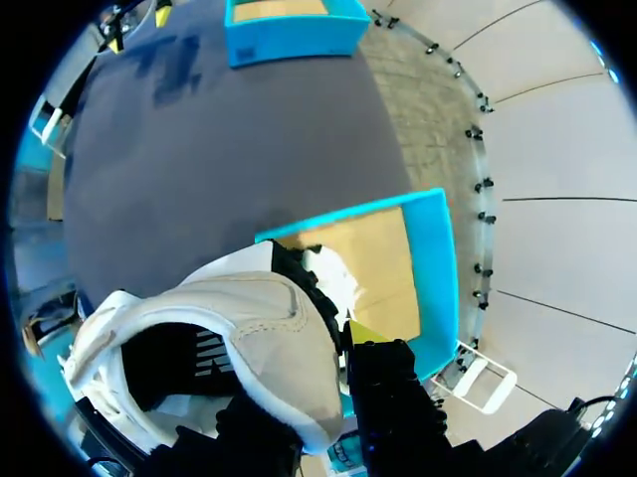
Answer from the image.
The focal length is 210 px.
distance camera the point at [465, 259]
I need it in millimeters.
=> 1564 mm.
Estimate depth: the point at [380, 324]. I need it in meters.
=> 0.455 m.
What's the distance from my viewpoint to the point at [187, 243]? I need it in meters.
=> 0.336 m.
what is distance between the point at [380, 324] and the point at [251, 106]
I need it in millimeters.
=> 558 mm.
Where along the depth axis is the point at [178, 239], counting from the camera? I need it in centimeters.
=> 33.0 cm.
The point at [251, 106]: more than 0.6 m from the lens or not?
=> No.
